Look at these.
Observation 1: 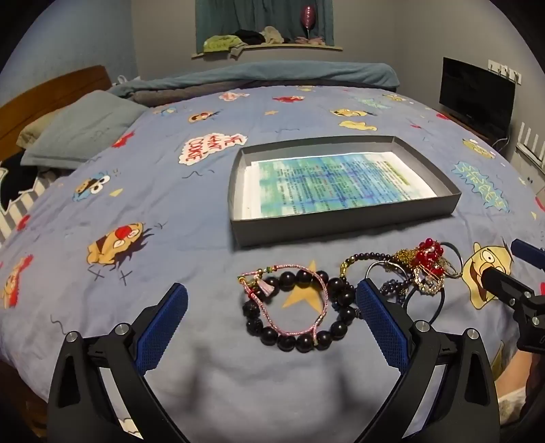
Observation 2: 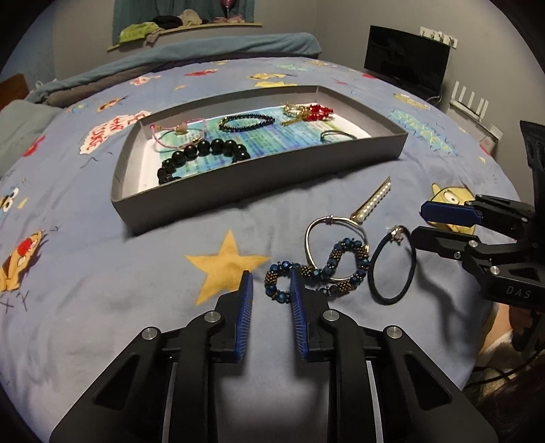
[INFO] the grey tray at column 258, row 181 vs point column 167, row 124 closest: grey tray at column 258, row 181
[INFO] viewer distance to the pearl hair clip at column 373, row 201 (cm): 15
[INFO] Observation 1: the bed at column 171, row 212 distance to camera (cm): 28
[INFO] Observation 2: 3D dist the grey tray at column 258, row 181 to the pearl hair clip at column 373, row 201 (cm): 9
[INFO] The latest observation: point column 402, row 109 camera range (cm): 37
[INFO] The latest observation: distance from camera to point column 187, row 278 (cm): 12
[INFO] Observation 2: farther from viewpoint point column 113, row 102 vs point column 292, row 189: point column 113, row 102
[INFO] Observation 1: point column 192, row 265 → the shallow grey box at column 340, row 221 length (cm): 16
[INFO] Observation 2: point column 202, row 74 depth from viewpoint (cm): 55
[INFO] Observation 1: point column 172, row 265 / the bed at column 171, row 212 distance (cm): 11
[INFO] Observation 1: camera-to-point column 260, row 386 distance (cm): 13
